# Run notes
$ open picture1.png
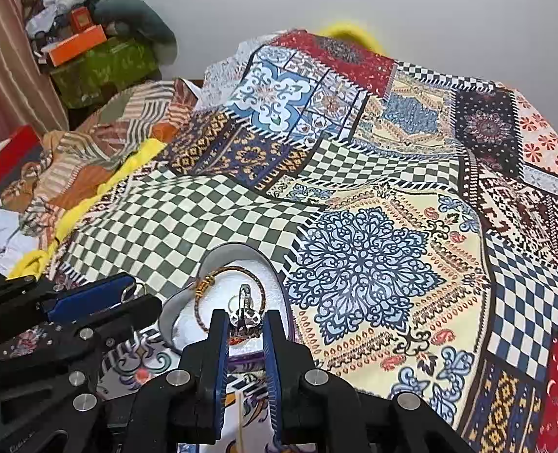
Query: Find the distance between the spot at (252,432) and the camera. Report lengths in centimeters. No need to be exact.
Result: 15cm
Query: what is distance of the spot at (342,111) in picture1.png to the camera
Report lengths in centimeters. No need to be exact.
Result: 45cm
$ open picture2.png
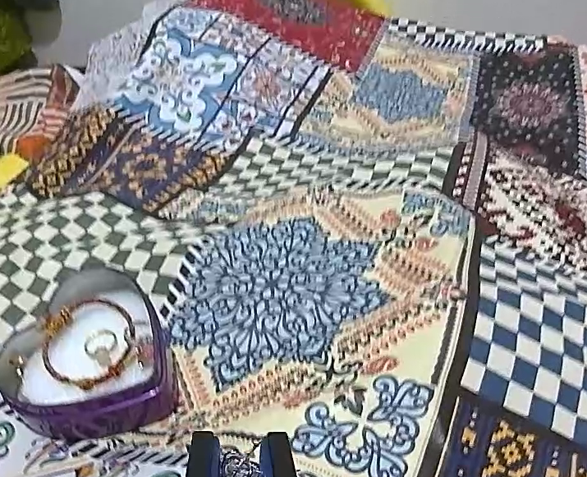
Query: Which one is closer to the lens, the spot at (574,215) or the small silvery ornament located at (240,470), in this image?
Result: the small silvery ornament located at (240,470)
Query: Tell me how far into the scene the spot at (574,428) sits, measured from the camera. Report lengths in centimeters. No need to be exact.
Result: 21cm
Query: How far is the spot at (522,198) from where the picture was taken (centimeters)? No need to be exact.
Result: 38cm
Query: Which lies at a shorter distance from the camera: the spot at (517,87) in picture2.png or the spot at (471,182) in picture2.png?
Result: the spot at (471,182) in picture2.png
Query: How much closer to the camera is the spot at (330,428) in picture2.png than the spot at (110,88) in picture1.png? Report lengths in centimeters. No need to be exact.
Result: 76cm
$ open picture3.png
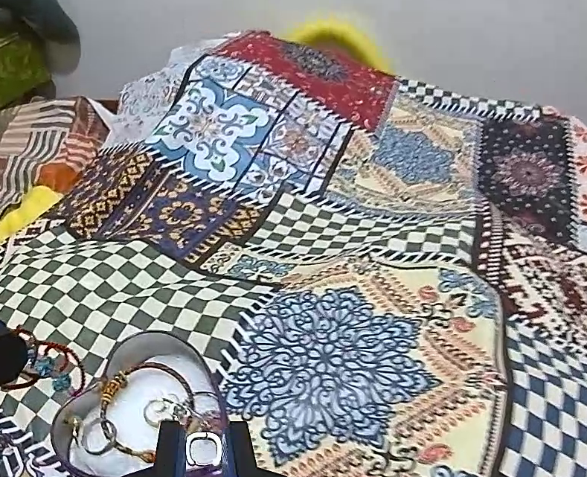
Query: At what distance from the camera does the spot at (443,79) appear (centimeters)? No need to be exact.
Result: 125cm
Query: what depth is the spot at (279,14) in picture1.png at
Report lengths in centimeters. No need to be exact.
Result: 108cm
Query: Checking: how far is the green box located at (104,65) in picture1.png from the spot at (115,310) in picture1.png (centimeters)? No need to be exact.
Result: 147cm
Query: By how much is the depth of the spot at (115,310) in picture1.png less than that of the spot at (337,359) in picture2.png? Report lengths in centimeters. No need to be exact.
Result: 11cm
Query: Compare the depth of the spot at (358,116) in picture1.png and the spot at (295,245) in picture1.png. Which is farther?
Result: the spot at (358,116) in picture1.png
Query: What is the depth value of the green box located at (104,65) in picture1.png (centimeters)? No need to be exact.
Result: 111cm
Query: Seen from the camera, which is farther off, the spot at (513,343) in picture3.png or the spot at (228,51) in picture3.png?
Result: the spot at (228,51) in picture3.png
